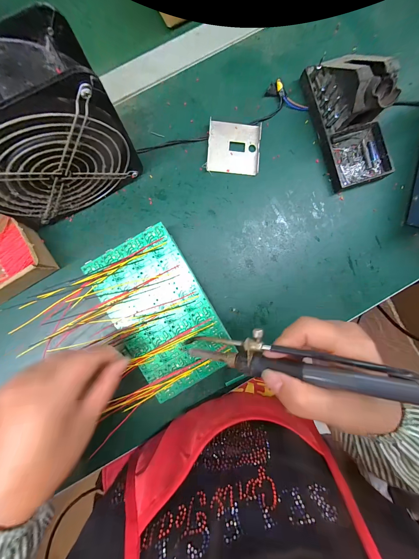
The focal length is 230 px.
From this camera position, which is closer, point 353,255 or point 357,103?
point 357,103

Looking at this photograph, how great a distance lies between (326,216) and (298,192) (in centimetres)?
5.1

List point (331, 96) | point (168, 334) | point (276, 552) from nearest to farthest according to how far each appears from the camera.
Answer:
1. point (276, 552)
2. point (168, 334)
3. point (331, 96)

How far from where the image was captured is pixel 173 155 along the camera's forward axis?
30.6cm

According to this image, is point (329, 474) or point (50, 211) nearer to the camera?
point (329, 474)

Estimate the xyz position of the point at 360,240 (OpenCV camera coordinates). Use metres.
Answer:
(0.210, -0.054, 0.317)

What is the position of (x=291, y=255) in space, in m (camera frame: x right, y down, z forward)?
(0.111, -0.033, 0.309)

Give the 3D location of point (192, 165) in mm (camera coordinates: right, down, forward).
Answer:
(-23, -153, 306)

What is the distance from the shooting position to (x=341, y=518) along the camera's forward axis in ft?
0.555

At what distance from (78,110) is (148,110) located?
0.555 feet

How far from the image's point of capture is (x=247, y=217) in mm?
308

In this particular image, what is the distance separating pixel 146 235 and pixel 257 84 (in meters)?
0.260

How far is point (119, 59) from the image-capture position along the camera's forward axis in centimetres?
30.0

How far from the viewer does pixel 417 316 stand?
2.620 feet

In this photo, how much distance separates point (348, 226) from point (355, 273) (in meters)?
0.065

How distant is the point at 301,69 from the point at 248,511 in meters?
0.497

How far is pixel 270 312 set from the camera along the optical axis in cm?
30.6

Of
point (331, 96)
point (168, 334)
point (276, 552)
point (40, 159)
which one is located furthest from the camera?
point (331, 96)

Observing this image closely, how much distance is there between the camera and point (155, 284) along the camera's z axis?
260 millimetres

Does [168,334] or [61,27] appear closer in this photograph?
[61,27]

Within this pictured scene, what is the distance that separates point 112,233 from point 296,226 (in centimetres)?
24.6

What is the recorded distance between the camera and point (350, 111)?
0.880 ft

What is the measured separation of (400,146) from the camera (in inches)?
13.05
